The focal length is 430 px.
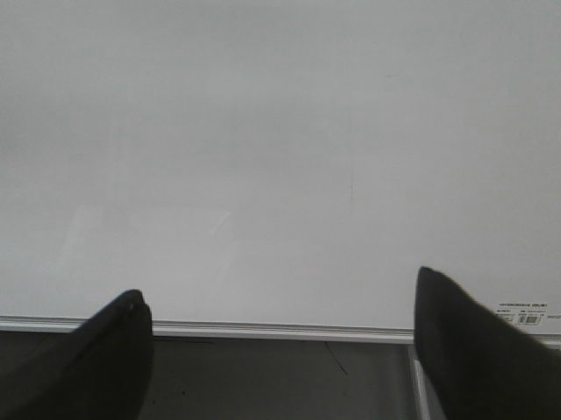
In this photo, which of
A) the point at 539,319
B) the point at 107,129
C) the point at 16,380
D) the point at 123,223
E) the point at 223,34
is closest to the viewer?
the point at 16,380

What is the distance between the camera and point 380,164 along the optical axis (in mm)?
352

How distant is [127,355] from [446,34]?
0.985ft

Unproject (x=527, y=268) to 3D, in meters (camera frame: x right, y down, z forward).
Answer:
(0.228, 0.062, 0.398)

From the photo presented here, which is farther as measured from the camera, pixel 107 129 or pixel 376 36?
pixel 107 129

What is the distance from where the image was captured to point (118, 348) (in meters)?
0.094

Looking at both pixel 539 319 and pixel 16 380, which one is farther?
pixel 539 319

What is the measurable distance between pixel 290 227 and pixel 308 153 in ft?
0.230

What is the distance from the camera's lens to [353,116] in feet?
1.094

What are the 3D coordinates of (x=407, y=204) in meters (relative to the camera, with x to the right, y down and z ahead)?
(0.110, 0.004, 0.369)

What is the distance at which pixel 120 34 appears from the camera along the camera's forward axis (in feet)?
1.001

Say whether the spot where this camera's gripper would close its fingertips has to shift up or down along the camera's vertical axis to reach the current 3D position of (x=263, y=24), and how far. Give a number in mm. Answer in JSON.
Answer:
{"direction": "up", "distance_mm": 154}

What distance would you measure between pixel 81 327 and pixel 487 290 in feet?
1.319

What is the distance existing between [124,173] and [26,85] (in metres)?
0.093

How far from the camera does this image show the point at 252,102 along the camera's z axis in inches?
12.89

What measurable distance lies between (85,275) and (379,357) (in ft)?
2.885

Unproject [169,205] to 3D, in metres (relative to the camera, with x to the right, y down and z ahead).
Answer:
(-0.092, 0.004, 0.368)

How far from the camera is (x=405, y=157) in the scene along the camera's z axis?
0.350 meters

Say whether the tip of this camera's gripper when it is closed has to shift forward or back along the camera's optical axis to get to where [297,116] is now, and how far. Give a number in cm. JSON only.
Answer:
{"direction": "forward", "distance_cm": 21.6}

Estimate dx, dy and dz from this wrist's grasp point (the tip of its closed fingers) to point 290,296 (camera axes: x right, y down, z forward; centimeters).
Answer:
(0.9, 6.1, 29.8)

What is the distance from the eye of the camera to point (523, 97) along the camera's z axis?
1.075 feet

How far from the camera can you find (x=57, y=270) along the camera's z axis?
15.77 inches

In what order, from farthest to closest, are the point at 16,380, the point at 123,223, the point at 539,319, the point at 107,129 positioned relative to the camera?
the point at 539,319
the point at 123,223
the point at 107,129
the point at 16,380

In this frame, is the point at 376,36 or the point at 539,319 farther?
the point at 539,319

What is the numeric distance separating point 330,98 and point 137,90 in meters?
0.144

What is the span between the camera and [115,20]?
301 millimetres

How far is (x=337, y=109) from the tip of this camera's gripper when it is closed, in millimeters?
241
